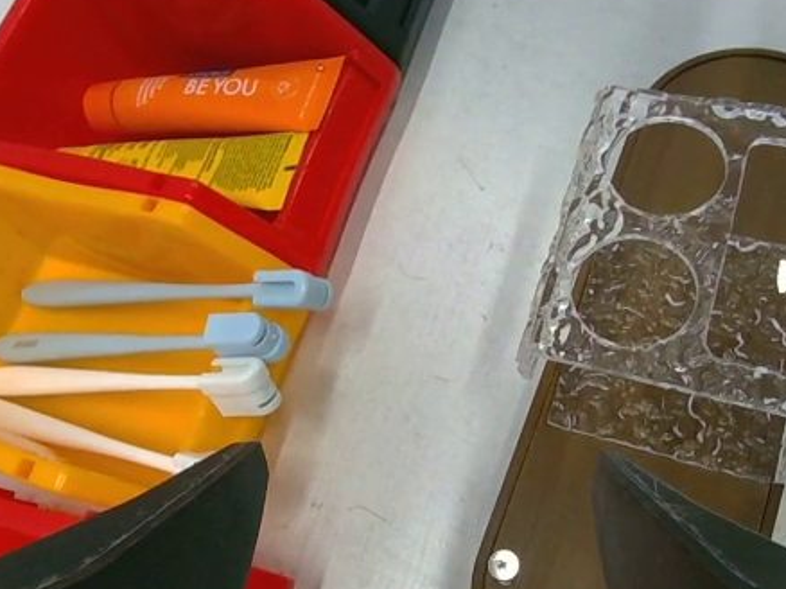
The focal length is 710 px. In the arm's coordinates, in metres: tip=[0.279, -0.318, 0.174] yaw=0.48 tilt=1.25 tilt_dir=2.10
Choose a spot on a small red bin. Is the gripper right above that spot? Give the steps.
Small red bin: pixel (90, 20)
Where the gripper would land: (488, 549)
Gap right in the image: about -0.202 m
Gap up in the image: about 0.265 m
Image right, in the arm's axes = (cos(yaw), sin(yaw)) = (cos(0.48), sin(0.48)) = (0.887, 0.462)
Image up, in the arm's axes = (-sin(yaw), cos(yaw)) = (-0.462, 0.887)
Move = gap right * image right + gap up * image up = -0.202 * (0.887, 0.462) + 0.265 * (-0.462, 0.887) = (-0.302, 0.142) m
Target = tip + move = (0.279, -0.318) + (-0.302, 0.142) = (-0.023, -0.176) m
Distance to move = sqrt((-0.302)^2 + 0.142^2) = 0.334 m
Lined up (within 0.02 m)? 0.334 >= 0.02, so no
